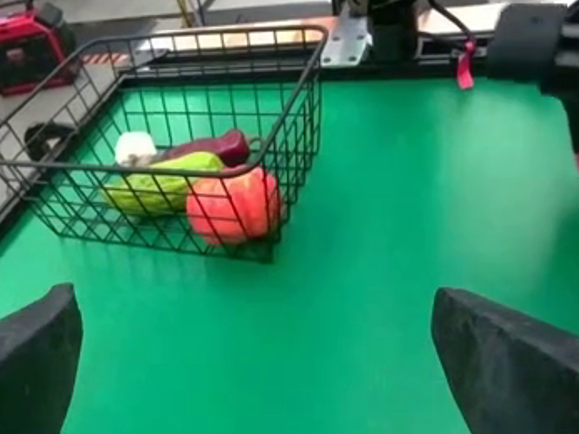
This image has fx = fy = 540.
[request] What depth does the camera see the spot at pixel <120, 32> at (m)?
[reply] 3.150 m
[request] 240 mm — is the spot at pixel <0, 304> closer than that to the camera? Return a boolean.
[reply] false
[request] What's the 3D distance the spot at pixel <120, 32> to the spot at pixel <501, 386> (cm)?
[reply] 343.1 cm
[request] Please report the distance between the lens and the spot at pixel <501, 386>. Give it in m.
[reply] 0.091 m
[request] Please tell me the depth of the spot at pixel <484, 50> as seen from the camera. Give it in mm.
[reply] 621 mm
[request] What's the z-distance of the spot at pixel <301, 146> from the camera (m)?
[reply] 0.565 m
